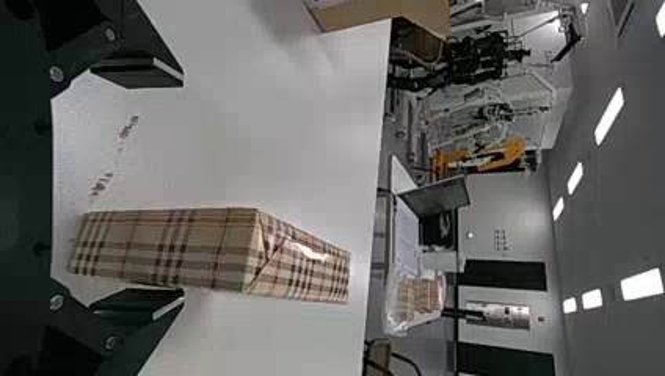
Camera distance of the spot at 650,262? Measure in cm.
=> 346 centimetres
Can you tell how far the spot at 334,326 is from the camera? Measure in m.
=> 0.43 metres
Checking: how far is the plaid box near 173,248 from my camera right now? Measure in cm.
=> 14 centimetres
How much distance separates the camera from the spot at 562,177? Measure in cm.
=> 572 centimetres
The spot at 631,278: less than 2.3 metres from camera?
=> no
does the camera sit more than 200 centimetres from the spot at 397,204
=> no
